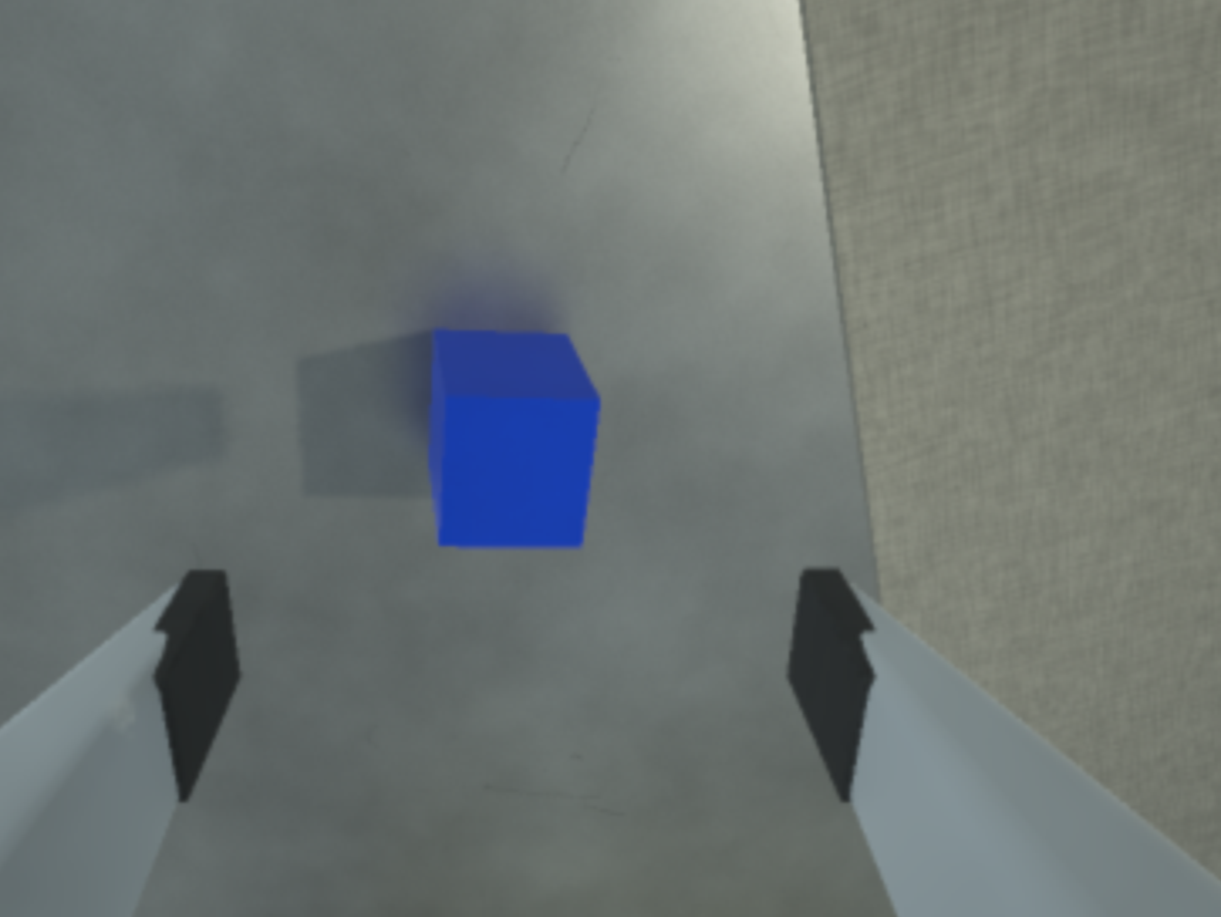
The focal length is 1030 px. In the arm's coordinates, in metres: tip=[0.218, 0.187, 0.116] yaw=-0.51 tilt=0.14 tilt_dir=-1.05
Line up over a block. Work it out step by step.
Block: at (510, 439)
Going straight down, the gripper lands at: (466, 406)
Gap right in the image ~ 0.008 m
Gap up in the image ~ -0.008 m
Image right, in the arm's axes = (cos(yaw), sin(yaw)) = (cos(-0.51), sin(-0.51)) = (0.873, -0.488)
Image up, in the arm's axes = (-sin(yaw), cos(yaw)) = (0.488, 0.873)
Move = gap right * image right + gap up * image up = 0.008 * (0.873, -0.488) + (-0.008) * (0.488, 0.873) = (0.003, -0.011) m
Target = tip + move = (0.218, 0.187) + (0.003, -0.011) = (0.221, 0.176) m
Distance to move = sqrt(0.003**2 + (-0.011)**2) = 0.011 m
Lined up already (within 0.02 m)? 0.011 < 0.02, so yes
